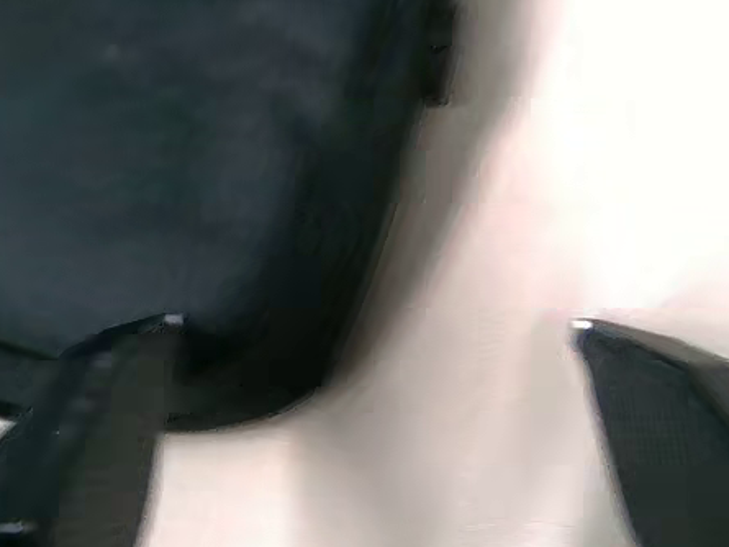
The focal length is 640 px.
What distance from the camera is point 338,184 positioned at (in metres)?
0.111

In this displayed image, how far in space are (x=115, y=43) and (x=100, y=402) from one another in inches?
3.22

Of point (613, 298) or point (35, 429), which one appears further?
point (613, 298)

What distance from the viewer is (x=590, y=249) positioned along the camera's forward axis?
114mm

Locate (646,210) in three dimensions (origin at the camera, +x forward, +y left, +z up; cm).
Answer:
(11.2, -4.8, 1.1)

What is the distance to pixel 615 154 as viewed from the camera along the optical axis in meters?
0.116

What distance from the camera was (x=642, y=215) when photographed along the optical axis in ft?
0.369

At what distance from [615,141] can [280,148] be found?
0.060 metres

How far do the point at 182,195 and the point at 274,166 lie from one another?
0.017 metres

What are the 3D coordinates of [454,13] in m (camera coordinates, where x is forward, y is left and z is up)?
(0.126, -0.017, 0.050)

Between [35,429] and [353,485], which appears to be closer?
[35,429]

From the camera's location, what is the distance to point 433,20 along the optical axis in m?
0.123

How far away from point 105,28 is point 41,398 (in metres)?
0.085

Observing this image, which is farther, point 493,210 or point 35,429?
point 493,210

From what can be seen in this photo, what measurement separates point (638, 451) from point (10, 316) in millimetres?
106

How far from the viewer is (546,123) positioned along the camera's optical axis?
120mm

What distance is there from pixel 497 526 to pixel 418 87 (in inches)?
3.09

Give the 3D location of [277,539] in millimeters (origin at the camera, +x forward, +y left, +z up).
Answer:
(117, 16, -49)

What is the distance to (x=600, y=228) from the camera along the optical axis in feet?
0.375

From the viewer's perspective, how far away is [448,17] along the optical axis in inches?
4.91

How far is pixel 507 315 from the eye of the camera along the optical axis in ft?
0.382
